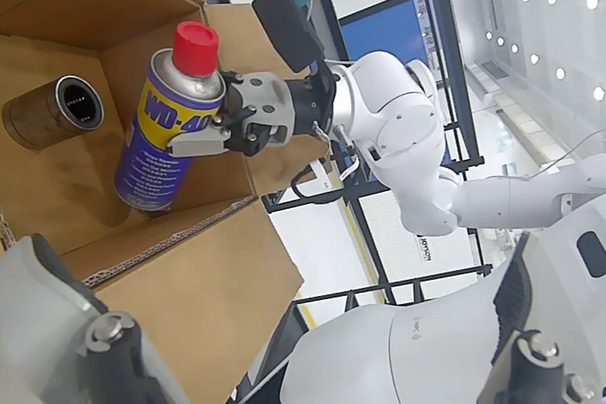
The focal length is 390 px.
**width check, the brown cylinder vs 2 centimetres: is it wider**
Yes

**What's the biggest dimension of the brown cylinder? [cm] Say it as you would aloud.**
Nine centimetres

